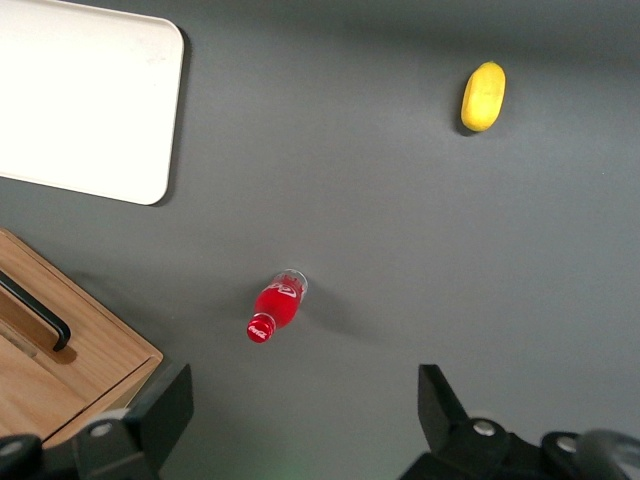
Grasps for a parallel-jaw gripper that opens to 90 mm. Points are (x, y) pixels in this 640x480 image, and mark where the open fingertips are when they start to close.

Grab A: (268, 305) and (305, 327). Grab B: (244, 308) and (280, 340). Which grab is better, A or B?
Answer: B

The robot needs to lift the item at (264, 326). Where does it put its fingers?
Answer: [[246, 310], [283, 333]]

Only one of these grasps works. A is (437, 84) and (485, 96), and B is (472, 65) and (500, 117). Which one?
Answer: B

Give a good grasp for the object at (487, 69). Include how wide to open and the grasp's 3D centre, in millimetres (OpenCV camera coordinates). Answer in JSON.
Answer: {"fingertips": [[455, 91], [503, 104]], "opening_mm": 69, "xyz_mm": [213, -196, 527]}

